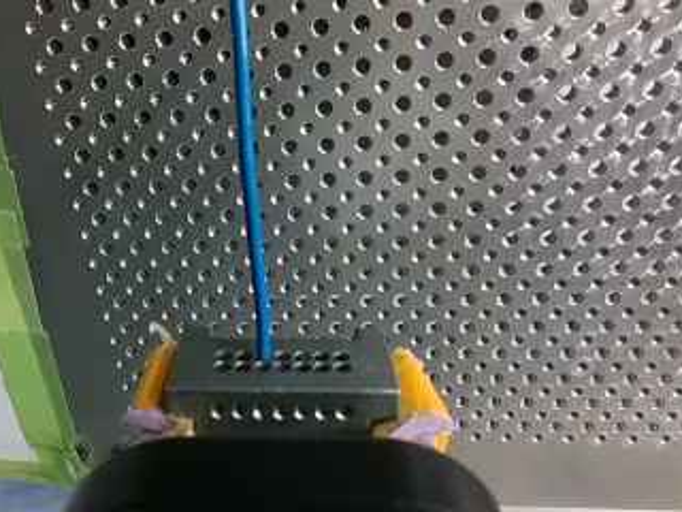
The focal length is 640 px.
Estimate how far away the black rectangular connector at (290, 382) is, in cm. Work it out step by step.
True size ≈ 4.0 cm
Opposite edges: (169, 378), (397, 386)
Apparent size = sqrt((397 - 169)^2 + (386 - 378)^2) = 228 px
Distance = focal length * true size / apparent size = 640 * 4.0 / 228 = 11.2 cm
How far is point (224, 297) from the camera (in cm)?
40.6
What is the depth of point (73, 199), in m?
0.38
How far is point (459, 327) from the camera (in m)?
0.40
